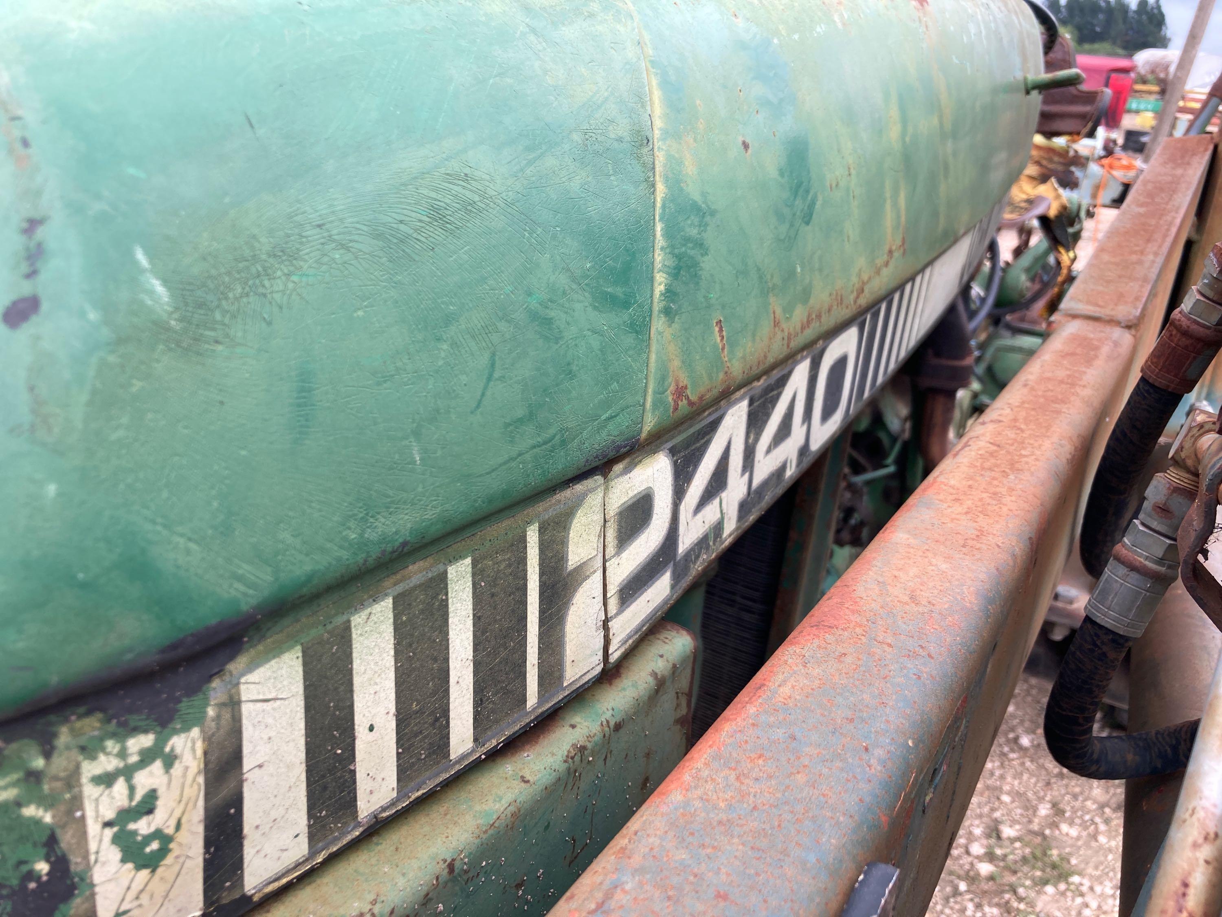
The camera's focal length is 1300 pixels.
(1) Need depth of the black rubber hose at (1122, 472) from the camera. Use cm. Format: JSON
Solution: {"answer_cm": 86.4}
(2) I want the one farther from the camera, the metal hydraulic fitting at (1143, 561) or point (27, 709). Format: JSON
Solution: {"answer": "metal hydraulic fitting at (1143, 561)"}
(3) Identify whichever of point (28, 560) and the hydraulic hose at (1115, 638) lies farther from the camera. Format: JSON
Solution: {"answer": "hydraulic hose at (1115, 638)"}
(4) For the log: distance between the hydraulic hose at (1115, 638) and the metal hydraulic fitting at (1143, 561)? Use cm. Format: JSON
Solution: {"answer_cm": 5.7}
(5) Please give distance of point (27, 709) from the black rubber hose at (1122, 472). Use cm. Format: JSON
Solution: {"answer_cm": 68.8}
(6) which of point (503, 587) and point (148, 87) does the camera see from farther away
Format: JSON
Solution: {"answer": "point (503, 587)"}
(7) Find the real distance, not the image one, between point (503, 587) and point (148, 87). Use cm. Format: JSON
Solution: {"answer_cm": 23.3}
